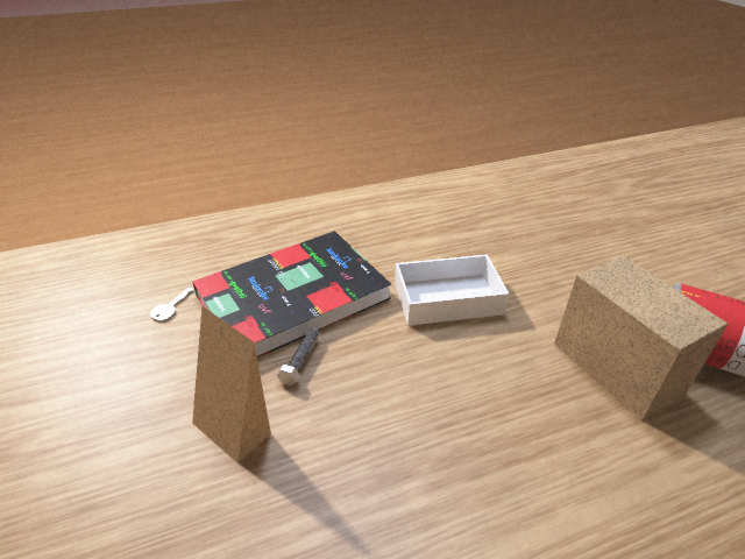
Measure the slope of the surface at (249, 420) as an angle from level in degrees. 89 deg.
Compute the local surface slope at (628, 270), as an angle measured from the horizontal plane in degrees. 0 deg.
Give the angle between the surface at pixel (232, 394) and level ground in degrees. 72 deg.
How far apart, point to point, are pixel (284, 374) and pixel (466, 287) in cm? 22.9 centimetres.
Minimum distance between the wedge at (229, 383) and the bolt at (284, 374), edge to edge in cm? 4.0 centimetres.
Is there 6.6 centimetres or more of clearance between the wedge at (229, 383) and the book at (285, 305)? No.
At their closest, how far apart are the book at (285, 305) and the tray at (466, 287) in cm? 0.9 centimetres.
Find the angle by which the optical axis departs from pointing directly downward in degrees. 51 deg.
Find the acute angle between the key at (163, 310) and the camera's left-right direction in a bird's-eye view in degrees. 63 deg.
